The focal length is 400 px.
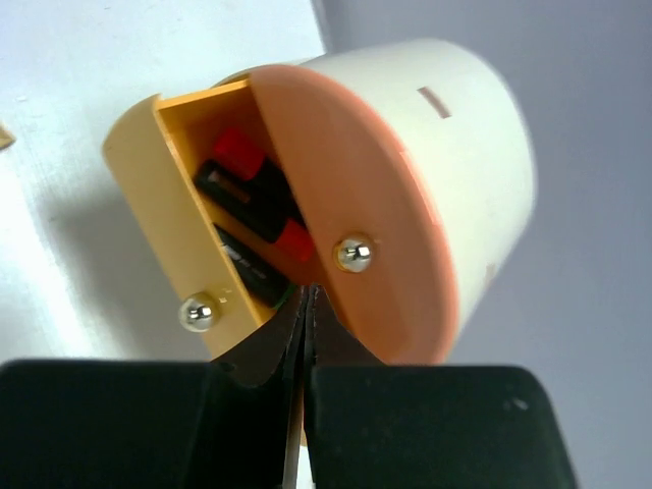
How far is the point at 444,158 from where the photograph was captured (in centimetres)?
20.9

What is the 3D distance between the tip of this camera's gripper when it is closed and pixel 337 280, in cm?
9.7

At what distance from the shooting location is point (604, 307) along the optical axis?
16.59 inches

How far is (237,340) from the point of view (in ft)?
0.765

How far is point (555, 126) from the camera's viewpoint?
40.2 centimetres

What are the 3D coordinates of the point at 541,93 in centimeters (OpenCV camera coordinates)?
(21.9, -16.0, 40.2)

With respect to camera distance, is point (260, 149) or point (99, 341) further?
point (99, 341)

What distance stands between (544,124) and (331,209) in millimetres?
309

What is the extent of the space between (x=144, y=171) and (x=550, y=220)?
0.408 m

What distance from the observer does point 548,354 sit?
477mm

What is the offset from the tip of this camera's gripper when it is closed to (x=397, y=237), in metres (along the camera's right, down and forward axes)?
(0.043, -0.023, 0.056)

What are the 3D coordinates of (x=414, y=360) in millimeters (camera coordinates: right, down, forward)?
(53, 66, 239)

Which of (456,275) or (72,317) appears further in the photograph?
(72,317)

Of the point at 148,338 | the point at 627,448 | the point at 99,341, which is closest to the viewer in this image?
the point at 99,341

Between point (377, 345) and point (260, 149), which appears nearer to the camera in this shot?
point (377, 345)

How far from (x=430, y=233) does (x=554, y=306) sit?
1.130 ft

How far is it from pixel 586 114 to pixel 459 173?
0.260 m

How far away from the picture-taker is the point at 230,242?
0.276 metres

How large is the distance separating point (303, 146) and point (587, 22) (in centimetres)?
32.7

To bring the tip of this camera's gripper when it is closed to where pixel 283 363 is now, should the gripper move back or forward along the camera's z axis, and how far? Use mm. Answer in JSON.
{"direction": "back", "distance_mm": 70}

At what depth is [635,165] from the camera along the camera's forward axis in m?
0.368

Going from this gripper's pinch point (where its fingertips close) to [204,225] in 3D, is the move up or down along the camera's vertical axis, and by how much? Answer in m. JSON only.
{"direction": "up", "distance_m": 0.029}

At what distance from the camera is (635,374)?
1.378 feet

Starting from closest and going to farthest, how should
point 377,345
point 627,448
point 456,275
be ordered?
point 456,275 → point 377,345 → point 627,448

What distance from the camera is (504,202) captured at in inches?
10.25

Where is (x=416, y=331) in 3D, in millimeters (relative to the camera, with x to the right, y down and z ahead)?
(51, 46, 227)

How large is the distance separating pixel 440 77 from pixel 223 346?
21.5cm
